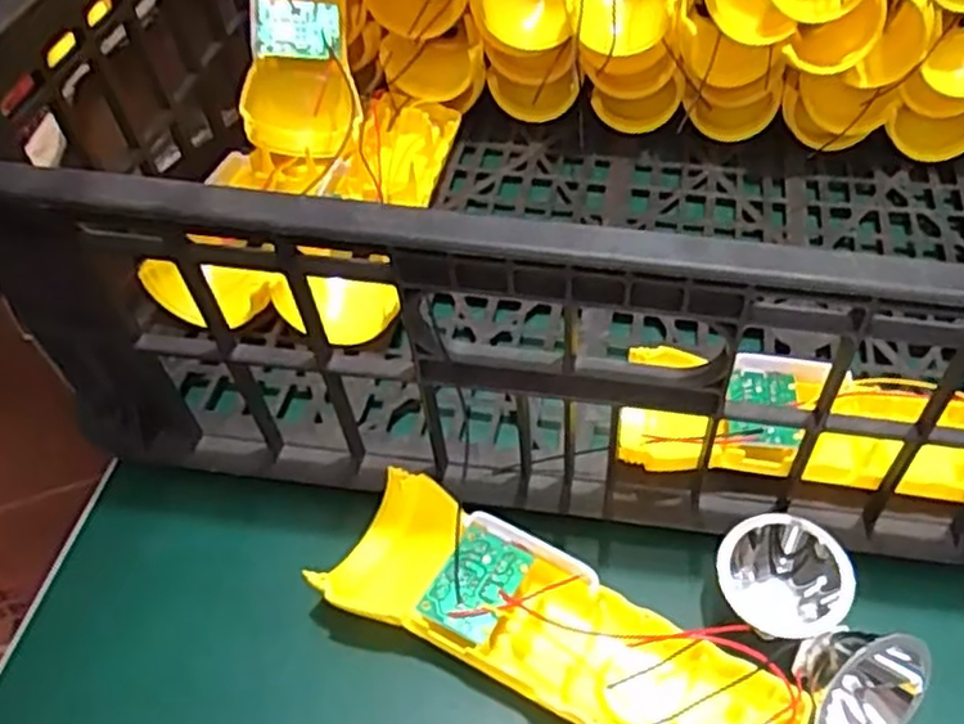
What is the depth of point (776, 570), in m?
0.27
